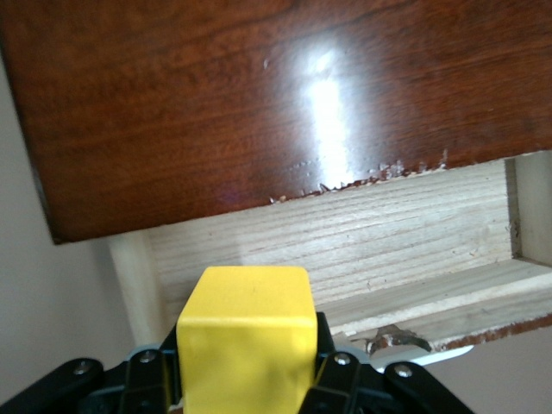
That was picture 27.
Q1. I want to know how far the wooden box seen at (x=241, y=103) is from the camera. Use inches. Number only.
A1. 6.4

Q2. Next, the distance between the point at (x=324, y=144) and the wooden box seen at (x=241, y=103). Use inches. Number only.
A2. 1.8

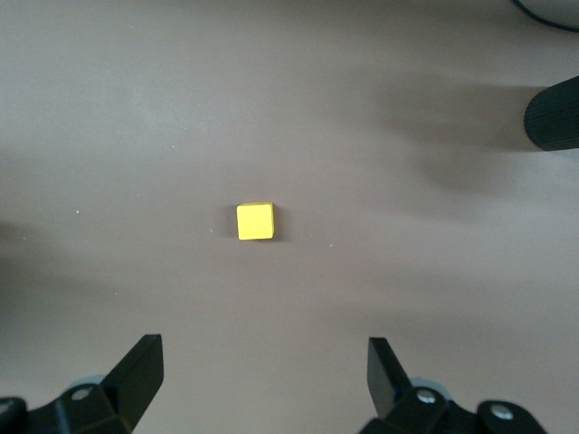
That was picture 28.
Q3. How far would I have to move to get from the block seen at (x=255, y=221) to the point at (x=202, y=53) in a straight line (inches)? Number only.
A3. 10.6

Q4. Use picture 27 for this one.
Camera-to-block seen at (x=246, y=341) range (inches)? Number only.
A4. 4.5

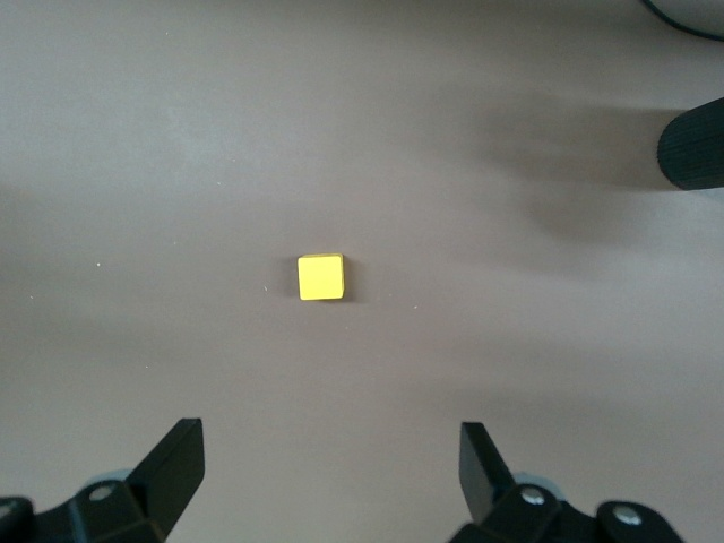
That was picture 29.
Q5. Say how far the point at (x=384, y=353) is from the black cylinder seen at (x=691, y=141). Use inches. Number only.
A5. 16.3

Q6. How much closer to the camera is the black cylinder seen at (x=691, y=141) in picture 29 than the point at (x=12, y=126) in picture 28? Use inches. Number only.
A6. 3.8

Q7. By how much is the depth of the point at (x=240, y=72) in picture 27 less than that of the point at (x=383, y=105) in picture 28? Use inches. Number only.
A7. 14.5

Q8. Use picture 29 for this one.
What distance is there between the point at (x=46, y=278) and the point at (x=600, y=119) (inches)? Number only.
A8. 28.6

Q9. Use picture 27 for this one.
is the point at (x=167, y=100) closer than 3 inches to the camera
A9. No

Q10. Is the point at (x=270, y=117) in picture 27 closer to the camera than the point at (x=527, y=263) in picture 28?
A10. Yes

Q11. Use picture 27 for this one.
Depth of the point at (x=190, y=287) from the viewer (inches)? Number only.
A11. 10.0

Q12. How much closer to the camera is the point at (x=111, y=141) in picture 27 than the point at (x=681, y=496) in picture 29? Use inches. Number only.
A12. 16.4

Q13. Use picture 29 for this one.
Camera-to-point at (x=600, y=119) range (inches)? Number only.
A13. 20.6

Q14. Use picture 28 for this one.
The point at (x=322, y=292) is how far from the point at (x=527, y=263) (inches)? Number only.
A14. 12.9

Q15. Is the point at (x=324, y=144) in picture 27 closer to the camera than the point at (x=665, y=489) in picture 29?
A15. Yes

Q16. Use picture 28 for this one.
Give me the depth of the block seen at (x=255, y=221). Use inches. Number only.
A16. 19.9

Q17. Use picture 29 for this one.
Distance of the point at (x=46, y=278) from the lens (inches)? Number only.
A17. 22.3

